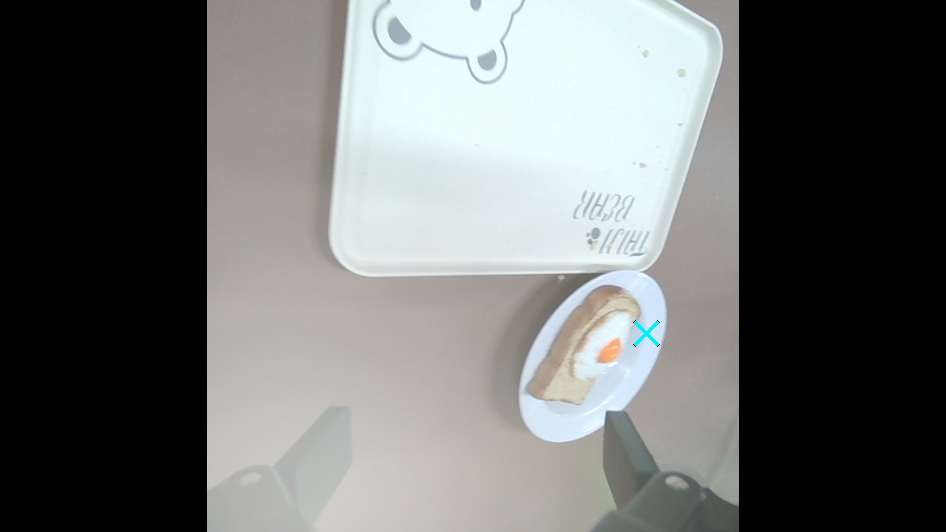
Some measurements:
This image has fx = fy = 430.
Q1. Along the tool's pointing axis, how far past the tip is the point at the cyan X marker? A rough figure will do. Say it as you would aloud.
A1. Thirty-six centimetres

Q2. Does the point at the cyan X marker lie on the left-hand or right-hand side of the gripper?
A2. Right

